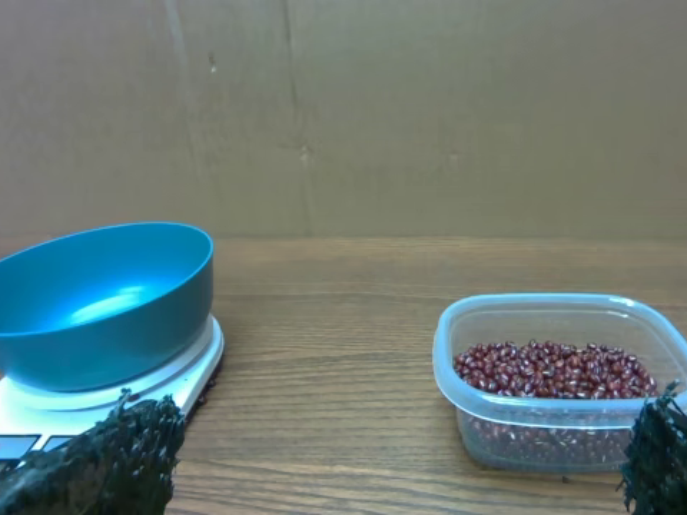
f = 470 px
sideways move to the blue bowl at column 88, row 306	left by 0.28 m
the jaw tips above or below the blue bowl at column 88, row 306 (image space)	below
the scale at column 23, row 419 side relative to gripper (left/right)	left
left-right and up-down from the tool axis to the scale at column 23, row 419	left by 0.26 m; down by 0.16 m
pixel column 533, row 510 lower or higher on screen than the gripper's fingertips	lower
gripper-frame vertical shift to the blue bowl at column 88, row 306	down by 0.13 m
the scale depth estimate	0.31 m
